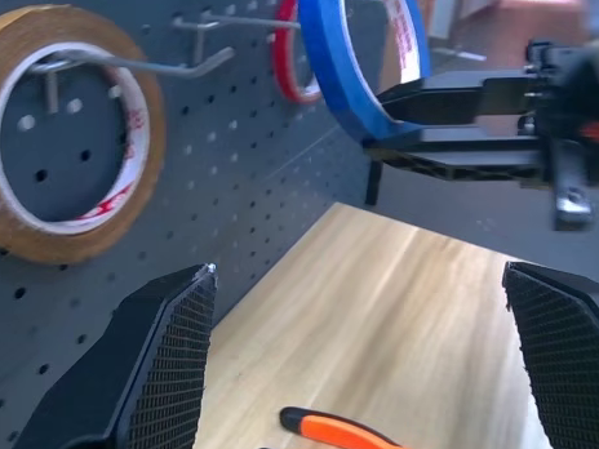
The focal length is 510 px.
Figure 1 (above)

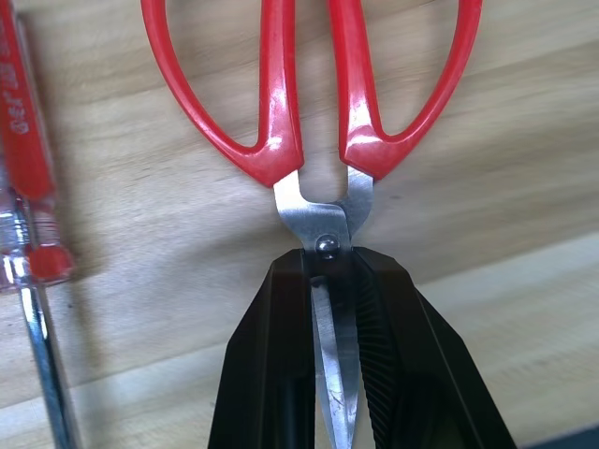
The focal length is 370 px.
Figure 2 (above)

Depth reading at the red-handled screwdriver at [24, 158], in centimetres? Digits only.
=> 9.9
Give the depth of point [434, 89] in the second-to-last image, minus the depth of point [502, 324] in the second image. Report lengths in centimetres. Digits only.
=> 12.5
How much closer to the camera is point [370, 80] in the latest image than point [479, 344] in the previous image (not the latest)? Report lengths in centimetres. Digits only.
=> 30.9
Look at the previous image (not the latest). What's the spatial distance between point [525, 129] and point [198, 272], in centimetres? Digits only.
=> 18.2
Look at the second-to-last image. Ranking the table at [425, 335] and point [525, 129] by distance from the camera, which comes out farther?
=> table at [425, 335]
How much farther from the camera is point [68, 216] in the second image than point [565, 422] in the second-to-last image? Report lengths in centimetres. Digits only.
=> 3.2
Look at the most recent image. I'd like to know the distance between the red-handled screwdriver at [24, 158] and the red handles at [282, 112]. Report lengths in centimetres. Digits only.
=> 7.1
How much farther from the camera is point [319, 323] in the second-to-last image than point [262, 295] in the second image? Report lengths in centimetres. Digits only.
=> 33.9
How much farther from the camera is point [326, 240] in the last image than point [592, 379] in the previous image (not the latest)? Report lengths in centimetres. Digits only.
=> 2.8
